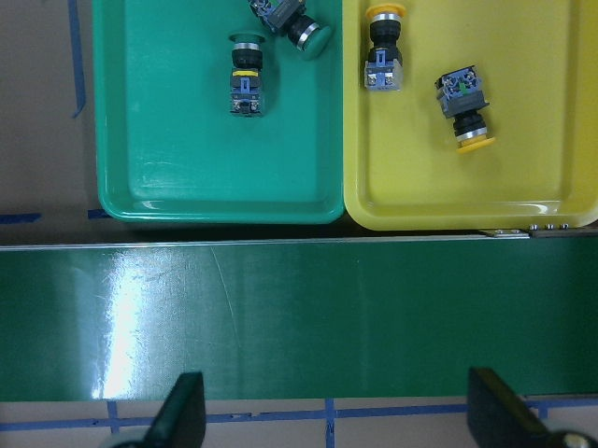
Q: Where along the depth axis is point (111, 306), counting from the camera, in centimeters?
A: It's 40.0 centimeters away.
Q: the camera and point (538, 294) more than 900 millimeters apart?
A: no
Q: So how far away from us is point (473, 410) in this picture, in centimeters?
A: The camera is 14.1 centimeters from point (473, 410).
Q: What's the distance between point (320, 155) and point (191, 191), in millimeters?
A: About 140 millimeters, straight-line.
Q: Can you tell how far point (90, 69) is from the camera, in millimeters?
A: 446 millimeters from the camera.
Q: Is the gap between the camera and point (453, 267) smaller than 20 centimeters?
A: no
